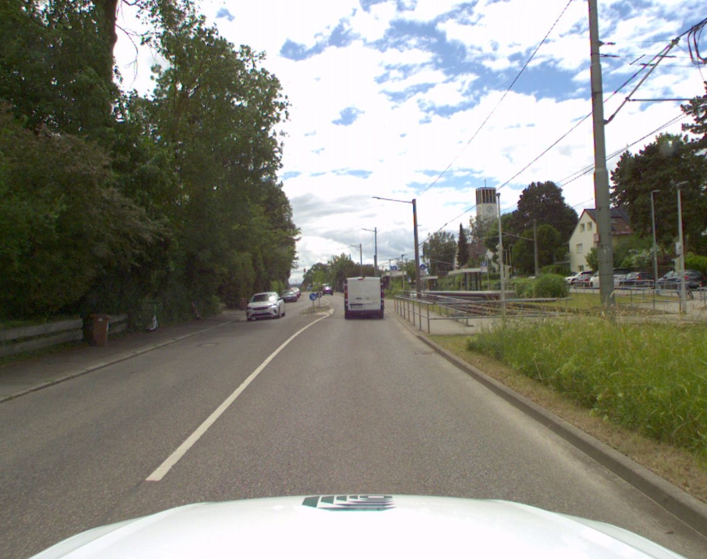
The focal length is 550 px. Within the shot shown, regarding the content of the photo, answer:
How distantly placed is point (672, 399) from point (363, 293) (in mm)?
19801

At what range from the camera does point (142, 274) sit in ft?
64.3

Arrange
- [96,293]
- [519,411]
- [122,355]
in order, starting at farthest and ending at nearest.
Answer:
[96,293] → [122,355] → [519,411]

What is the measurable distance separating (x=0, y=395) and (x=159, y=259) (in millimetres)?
10973

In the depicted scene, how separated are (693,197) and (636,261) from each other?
15.0 meters

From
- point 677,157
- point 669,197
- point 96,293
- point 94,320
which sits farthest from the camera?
point 677,157

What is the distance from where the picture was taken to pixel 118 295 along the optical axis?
18698mm

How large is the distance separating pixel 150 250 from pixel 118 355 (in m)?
5.42

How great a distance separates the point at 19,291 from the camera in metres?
13.0

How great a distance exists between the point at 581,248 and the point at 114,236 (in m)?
72.1

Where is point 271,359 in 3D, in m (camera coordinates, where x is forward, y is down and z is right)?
(11.52, 1.68, -1.75)

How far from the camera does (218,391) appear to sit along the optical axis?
26.3 feet

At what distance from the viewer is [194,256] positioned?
3152 centimetres

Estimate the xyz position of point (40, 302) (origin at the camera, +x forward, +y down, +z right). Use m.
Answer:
(13.61, 0.57, -7.89)

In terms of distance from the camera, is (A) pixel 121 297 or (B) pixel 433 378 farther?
(A) pixel 121 297

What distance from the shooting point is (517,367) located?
8.64 m

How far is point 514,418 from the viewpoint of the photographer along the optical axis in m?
6.26

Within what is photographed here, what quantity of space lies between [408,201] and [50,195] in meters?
37.6

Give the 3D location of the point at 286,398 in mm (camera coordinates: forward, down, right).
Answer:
(7506, 1611, -932)

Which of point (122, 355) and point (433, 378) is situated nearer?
point (433, 378)

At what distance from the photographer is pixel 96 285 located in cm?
1737

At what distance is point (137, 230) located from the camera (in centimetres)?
1613

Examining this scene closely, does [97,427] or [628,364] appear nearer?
[628,364]
